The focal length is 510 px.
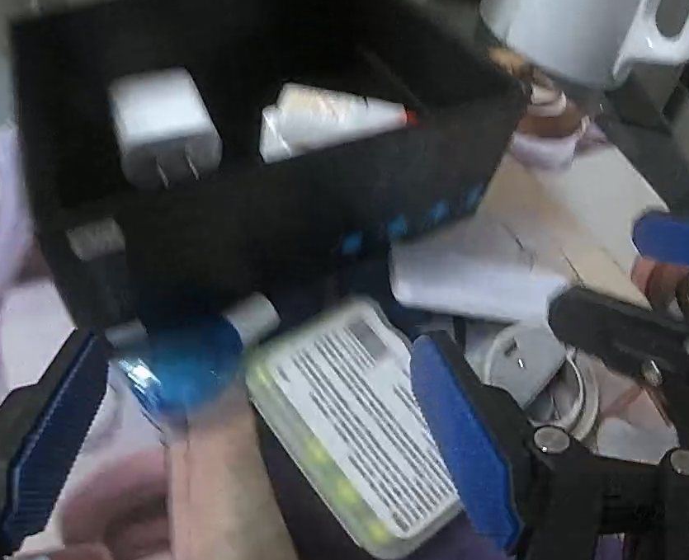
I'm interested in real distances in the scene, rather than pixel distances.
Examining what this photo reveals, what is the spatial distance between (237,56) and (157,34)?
45mm

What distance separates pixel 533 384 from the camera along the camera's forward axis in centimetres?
17.3

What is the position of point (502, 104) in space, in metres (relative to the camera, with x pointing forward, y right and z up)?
(0.169, 0.058, 0.060)

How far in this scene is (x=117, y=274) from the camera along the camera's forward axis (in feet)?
0.426

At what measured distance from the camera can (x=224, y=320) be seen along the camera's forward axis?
16.9cm

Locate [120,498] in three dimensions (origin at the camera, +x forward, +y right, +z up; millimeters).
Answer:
(139, -67, -72)

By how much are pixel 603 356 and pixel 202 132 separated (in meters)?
0.169

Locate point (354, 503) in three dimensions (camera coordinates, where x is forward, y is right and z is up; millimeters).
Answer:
(140, 5, -66)

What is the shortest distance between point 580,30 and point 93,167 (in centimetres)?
34.8

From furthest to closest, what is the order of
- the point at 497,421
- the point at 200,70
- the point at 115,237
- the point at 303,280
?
the point at 200,70
the point at 303,280
the point at 115,237
the point at 497,421

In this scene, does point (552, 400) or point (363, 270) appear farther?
point (363, 270)

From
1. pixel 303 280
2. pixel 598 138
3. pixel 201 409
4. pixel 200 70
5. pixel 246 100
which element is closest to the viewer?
pixel 201 409

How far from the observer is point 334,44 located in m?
0.250

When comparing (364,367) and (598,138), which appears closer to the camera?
(364,367)

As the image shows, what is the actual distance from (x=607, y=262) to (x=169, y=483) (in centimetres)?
22.4

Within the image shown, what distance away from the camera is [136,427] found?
153 millimetres

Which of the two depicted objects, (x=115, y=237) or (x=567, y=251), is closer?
(x=115, y=237)

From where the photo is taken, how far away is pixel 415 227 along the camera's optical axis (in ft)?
0.688

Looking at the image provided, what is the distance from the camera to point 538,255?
233 millimetres

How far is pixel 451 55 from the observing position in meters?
0.198

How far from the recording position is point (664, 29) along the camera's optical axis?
31.2cm

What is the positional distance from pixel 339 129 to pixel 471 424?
0.138 m

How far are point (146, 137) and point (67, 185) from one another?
0.136 ft
